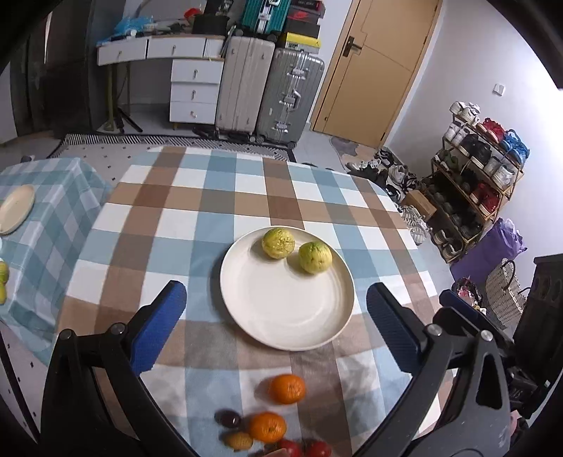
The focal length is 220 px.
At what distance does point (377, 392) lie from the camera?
21.2 cm

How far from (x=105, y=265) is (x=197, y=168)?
28.9cm

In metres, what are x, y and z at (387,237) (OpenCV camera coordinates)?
(0.258, 0.039, 0.454)

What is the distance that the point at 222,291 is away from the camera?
0.828ft

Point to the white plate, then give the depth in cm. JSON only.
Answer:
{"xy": [282, 316], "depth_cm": 27.4}

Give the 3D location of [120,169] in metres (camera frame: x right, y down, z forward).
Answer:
(-0.932, -0.303, 1.027)

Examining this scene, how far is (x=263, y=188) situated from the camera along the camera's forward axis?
457mm

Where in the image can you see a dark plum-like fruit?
(228,419)

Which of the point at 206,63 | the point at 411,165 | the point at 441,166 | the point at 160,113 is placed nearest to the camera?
the point at 206,63

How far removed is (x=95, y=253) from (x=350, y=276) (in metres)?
0.41

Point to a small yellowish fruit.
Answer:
[239, 440]

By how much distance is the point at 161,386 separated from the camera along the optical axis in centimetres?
16.9

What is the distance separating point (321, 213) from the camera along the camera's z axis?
1.473ft

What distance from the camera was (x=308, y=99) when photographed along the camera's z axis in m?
1.34

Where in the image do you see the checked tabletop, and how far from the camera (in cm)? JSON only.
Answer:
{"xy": [197, 211], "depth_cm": 36.9}

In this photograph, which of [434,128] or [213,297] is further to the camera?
[434,128]

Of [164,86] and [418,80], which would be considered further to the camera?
[418,80]

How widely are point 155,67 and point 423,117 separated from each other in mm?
2604

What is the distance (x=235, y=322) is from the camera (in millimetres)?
256

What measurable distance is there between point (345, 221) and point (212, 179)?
11.74 inches

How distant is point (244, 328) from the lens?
0.750 feet
